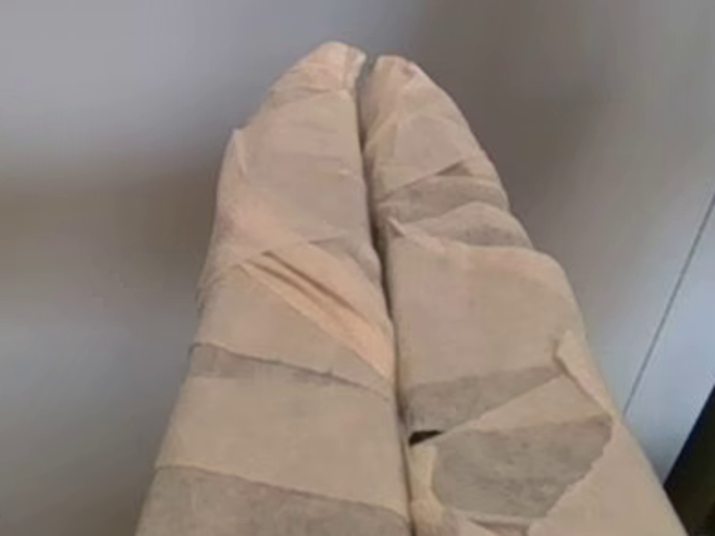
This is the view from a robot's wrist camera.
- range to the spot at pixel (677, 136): 677 mm.
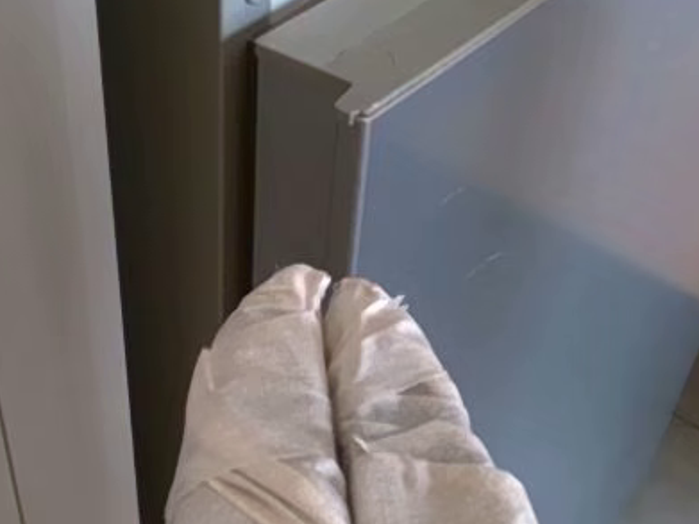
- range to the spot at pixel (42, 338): 440 mm.
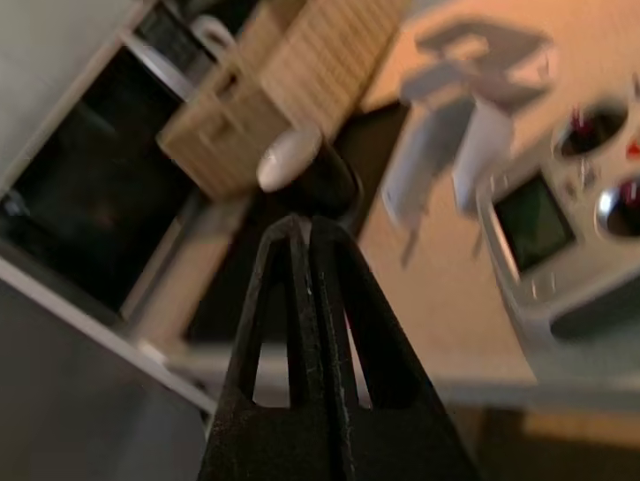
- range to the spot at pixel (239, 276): 794 mm.
